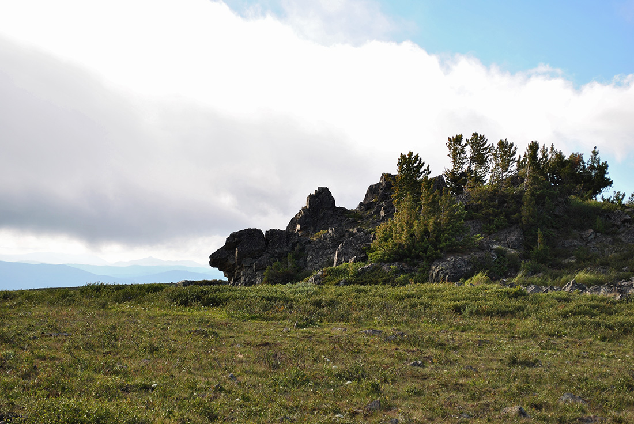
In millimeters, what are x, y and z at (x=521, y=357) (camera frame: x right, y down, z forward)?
(7095, 5039, 12250)

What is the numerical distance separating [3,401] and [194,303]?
1555 cm

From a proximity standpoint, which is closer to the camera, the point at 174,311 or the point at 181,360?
the point at 181,360

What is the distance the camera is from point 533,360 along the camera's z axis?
12.1 m

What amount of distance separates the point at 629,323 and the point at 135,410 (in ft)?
66.4

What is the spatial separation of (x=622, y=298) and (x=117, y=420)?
83.1 ft

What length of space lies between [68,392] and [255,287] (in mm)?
21209

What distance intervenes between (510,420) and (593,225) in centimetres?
4427

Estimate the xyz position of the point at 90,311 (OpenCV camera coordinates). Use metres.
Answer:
(-12.33, 5.42, 19.28)

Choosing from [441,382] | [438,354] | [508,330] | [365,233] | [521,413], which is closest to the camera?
[521,413]

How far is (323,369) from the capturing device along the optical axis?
10867mm

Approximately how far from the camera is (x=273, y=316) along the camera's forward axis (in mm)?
19547

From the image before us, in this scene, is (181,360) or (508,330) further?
(508,330)

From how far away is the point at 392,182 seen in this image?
192 feet

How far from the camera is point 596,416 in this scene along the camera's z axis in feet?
26.8

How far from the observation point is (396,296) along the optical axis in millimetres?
23438

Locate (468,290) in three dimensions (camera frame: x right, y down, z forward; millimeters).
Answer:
(10189, 5278, 23734)

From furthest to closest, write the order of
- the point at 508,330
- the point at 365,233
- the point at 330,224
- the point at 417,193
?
the point at 330,224 → the point at 417,193 → the point at 365,233 → the point at 508,330

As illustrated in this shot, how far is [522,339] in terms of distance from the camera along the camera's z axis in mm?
15492

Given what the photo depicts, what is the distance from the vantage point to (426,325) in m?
17.8

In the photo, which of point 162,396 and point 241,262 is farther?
point 241,262

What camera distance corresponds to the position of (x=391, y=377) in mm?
10438

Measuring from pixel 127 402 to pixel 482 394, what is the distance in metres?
8.73
